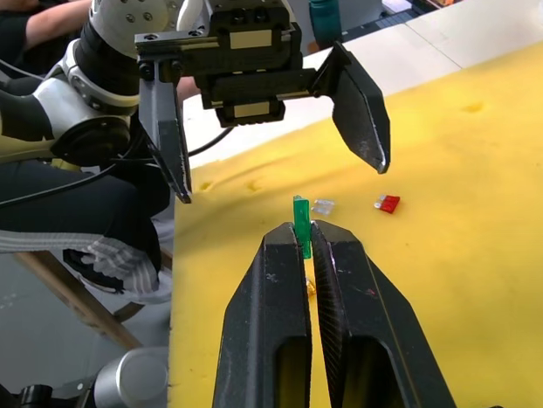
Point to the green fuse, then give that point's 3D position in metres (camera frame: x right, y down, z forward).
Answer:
(300, 224), at (0.008, 0.006, 0.095)

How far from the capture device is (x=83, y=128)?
26.9 cm

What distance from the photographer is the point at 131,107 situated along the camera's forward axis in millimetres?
286

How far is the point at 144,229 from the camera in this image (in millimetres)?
695

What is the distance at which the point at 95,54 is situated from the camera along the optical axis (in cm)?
24.3

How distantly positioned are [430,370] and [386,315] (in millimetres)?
11

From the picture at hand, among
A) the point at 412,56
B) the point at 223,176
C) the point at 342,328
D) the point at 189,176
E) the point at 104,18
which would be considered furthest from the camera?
the point at 412,56

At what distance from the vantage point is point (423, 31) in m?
0.541

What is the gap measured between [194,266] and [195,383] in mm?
105

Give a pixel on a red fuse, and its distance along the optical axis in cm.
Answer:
(388, 204), 30.7 cm

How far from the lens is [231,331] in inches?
2.50

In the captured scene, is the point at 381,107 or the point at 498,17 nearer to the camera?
the point at 381,107

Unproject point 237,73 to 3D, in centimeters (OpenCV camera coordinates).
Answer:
(-1.7, -6.3, 16.6)

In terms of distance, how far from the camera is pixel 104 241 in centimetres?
62.1

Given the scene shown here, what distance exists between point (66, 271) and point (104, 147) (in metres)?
0.713

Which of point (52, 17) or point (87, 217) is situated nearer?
point (87, 217)

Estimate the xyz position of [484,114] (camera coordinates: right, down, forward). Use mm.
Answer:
(228, -96, 362)

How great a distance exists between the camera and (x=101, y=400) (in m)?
0.389

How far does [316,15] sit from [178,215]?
28.51 inches
